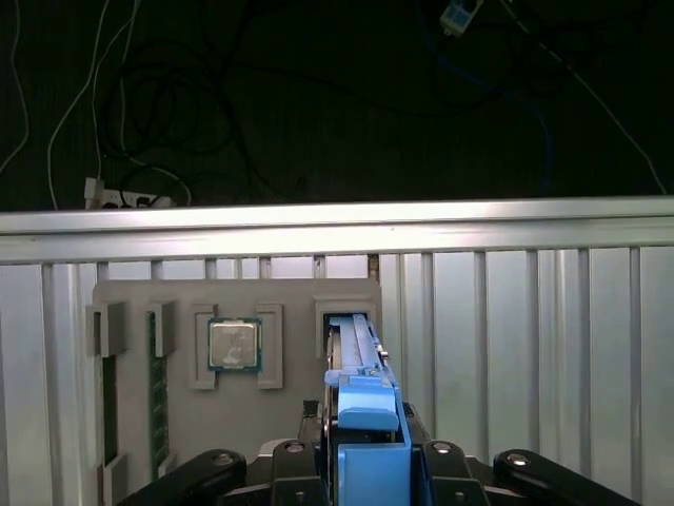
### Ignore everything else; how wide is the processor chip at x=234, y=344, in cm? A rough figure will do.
Around 4 cm

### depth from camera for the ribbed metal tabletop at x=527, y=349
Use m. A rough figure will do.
Around 0.31 m

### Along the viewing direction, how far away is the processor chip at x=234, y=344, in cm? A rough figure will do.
Around 29 cm

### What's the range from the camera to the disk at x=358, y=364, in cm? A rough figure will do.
Around 16 cm

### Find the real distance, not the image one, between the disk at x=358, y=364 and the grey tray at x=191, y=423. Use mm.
Around 195 mm

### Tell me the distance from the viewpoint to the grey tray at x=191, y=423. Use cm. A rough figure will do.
Around 30 cm

